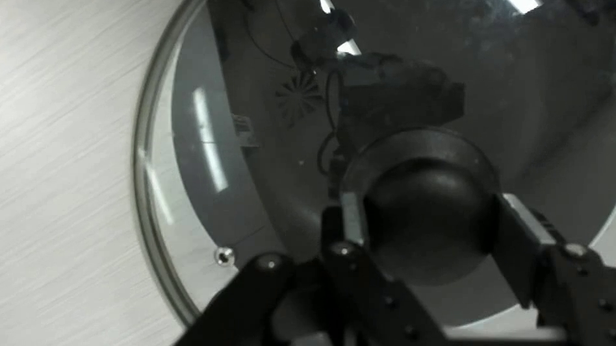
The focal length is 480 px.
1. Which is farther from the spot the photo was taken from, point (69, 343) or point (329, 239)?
point (69, 343)
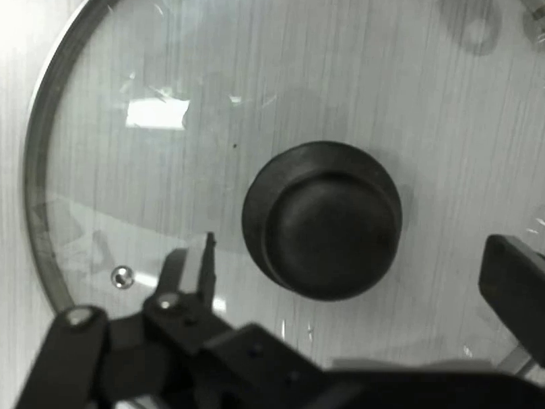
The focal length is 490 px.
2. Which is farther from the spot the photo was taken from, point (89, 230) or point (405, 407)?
point (89, 230)
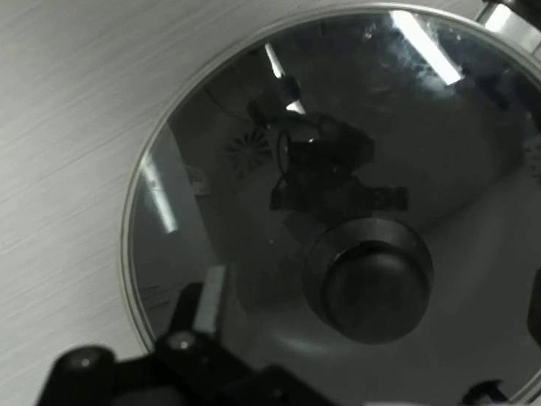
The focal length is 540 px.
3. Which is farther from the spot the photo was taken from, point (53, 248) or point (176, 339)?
point (53, 248)
